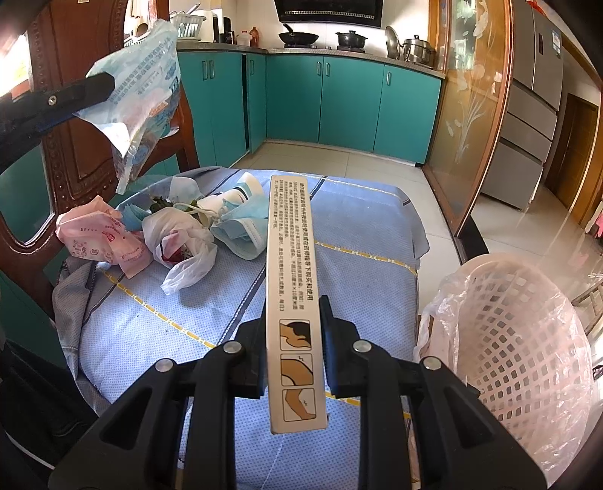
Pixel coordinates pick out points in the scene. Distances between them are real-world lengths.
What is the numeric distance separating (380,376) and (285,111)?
1.832m

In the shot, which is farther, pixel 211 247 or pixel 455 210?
pixel 455 210

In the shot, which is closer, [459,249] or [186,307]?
[186,307]

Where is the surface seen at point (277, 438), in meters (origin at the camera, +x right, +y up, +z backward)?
(-0.014, -0.132, -0.117)

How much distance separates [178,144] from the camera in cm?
36.1

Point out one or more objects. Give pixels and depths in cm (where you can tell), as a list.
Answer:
- pink lattice waste basket (520,339)
- long white cardboard box (292,271): 10.3 cm
- white plastic bag (181,245): 20.9 cm
- glass partition (471,124)
- pink wrapper (102,238): 20.8 cm
- blue tablecloth (358,264): 24.3 cm

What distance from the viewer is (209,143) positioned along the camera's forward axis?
1054 mm

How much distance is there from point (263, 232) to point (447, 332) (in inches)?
7.58

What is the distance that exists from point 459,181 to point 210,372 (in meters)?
1.317

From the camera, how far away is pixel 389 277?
229 millimetres

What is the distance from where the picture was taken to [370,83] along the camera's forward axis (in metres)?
1.263

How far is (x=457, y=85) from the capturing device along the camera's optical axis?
91.3 centimetres

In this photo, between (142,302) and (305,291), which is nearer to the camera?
(305,291)

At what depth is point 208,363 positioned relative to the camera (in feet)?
0.221

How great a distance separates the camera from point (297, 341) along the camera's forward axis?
88 mm

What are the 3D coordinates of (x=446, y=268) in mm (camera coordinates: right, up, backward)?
(625, -102, -832)

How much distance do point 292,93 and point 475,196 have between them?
4.545 ft

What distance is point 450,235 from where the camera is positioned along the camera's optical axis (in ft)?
3.252
